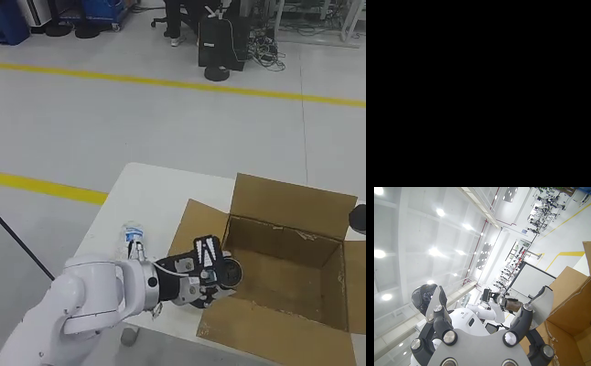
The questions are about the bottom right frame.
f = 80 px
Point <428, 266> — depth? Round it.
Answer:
around 10 feet
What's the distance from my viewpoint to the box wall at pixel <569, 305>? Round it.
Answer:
around 1 foot
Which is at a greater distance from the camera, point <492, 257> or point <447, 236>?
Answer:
point <492, 257>
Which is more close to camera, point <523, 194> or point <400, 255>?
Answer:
point <400, 255>
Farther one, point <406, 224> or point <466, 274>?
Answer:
point <466, 274>
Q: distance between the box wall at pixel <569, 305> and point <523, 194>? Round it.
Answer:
around 20 feet
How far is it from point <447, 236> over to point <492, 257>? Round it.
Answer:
around 11 feet
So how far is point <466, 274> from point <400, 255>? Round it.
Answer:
around 12 feet
